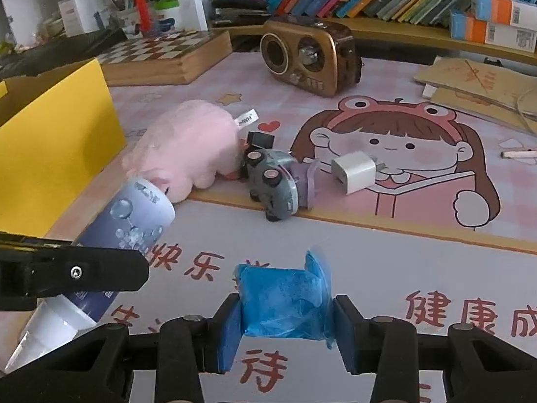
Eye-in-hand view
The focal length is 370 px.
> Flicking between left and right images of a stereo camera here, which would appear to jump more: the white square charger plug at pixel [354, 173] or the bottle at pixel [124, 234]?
The bottle
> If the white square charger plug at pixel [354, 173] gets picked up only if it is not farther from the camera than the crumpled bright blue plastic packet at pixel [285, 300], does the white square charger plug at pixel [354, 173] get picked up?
No
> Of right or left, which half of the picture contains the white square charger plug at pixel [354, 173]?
Right
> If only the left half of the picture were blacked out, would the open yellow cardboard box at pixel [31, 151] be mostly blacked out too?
Yes
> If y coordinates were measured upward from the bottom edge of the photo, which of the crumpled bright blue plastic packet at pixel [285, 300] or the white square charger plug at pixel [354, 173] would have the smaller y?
The crumpled bright blue plastic packet
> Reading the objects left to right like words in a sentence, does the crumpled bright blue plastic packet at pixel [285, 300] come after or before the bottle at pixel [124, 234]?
After
